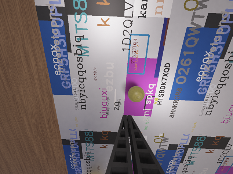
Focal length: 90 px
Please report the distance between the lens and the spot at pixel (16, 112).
About 129.2 centimetres
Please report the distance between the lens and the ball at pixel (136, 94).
About 21.2 centimetres
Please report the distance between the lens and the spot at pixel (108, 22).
About 20.2 centimetres
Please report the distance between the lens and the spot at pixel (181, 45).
About 21.4 centimetres
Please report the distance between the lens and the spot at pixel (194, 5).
About 19.1 centimetres
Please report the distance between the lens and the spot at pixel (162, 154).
About 32.8 centimetres
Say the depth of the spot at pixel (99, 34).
About 21.0 centimetres
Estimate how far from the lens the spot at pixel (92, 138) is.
About 31.0 centimetres
